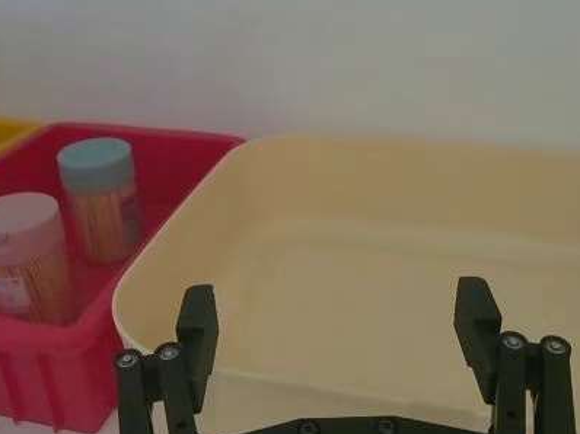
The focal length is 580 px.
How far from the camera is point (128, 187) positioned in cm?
40.9

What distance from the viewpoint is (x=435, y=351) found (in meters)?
0.349

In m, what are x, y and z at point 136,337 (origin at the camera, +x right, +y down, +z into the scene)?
(-0.073, 0.057, 0.280)

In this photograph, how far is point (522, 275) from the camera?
1.343 feet

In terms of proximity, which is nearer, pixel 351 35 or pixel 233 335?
pixel 233 335

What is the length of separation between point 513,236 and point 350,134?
14.7 centimetres

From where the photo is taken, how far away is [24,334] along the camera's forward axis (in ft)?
0.873

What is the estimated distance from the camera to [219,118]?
0.474m

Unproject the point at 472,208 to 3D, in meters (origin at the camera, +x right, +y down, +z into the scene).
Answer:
(0.139, -0.006, 0.433)

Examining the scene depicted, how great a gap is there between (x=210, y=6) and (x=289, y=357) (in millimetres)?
264

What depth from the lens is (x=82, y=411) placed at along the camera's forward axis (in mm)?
293

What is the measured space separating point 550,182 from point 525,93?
67mm

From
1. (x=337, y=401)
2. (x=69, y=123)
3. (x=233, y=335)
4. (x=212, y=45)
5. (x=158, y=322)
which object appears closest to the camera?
(x=337, y=401)

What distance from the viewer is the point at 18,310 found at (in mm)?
336

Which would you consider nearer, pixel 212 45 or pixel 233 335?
pixel 233 335

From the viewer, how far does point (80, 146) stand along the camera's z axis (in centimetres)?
41.1

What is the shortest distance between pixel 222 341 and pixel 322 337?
0.062 meters

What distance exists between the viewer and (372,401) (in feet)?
0.597

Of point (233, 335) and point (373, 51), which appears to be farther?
point (373, 51)

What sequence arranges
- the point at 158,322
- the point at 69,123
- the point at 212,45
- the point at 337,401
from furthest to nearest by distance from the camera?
the point at 69,123
the point at 212,45
the point at 158,322
the point at 337,401

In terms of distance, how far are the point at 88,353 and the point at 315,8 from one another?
28.1 centimetres

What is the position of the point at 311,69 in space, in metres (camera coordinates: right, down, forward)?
(0.016, -0.114, 0.436)

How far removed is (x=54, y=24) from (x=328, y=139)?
0.247 meters
